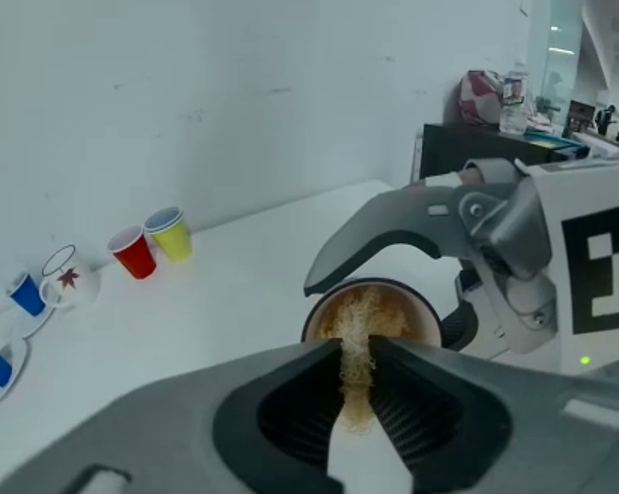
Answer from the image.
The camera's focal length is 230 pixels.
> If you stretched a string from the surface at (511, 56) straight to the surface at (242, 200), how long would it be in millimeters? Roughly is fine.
1161
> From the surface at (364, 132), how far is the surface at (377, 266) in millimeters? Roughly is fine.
362
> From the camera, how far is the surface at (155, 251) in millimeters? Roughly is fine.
451
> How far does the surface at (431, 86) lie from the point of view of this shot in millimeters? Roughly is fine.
497
